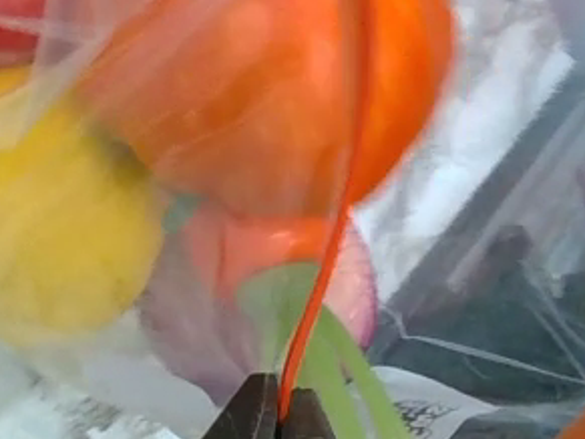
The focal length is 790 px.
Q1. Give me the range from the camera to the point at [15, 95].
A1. It's 188 mm away.

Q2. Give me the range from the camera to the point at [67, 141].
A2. It's 185 mm away.

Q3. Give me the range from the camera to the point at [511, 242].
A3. It's 546 mm away.

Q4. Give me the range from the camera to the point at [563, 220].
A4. It's 602 mm away.

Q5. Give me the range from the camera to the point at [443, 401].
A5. It's 454 mm away.

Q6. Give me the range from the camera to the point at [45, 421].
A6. It's 299 mm away.

